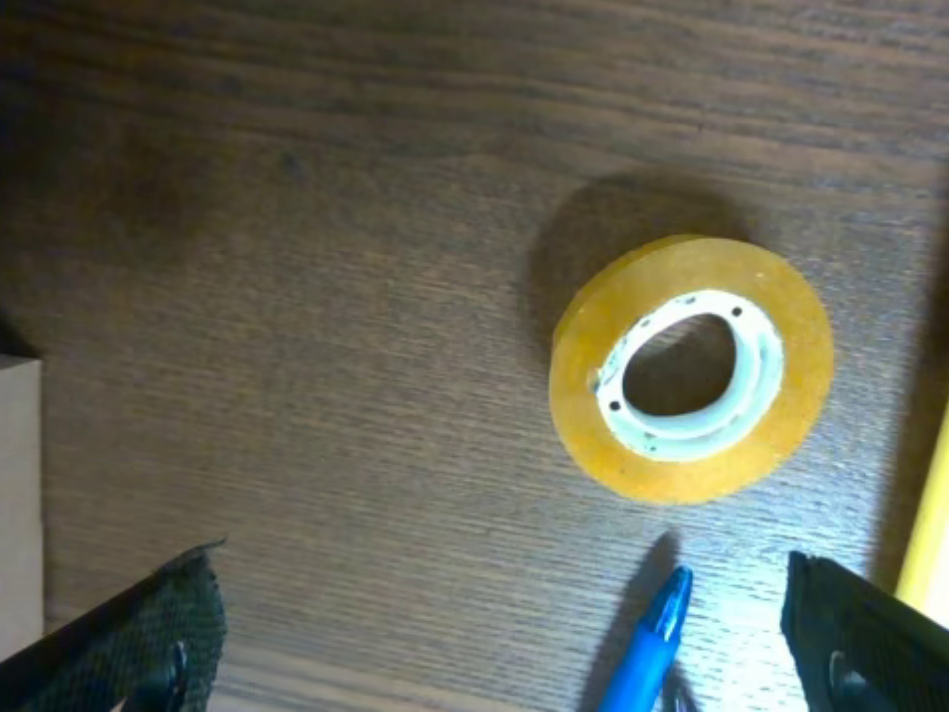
width of the yellow tape roll:
0.057 metres
the blue pen observed depth:
0.157 metres
